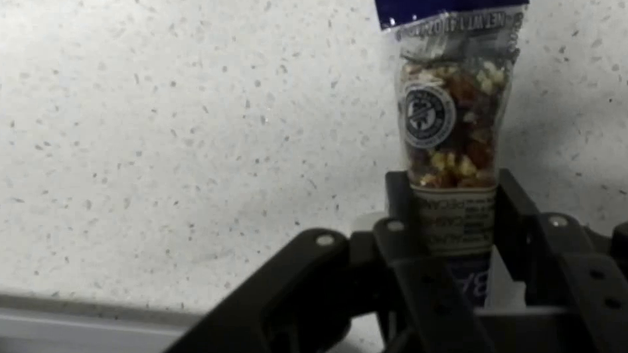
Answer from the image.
Q: How much more remote from the camera is point (62,319) than point (429,39)? No need to be exact. Spell it out.
A: Eighty-two millimetres
Q: how far away is point (494,115) from the camera in this shot
No need to be exact. Spell it out.
A: One hundred thirty-six millimetres
Q: What distance is point (622,105) from the camera at? No need to be exact. Spell it out.
A: One hundred eighty-seven millimetres
Q: How far from point (429,39) is point (622,105)? No need to be exact. Spell it out.
A: One hundred eleven millimetres
Q: Let me know whether point (151,77) is farther from the camera than 300 millimetres. Answer yes or no.
A: No
Q: distance from camera to point (337,211)? No need to be exact. Spell it out.
A: Two hundred ten millimetres
Q: Find the real distance, not the image one, between point (62,319) and point (151,77). No need to be exact. Spell it out.
A: One hundred six millimetres
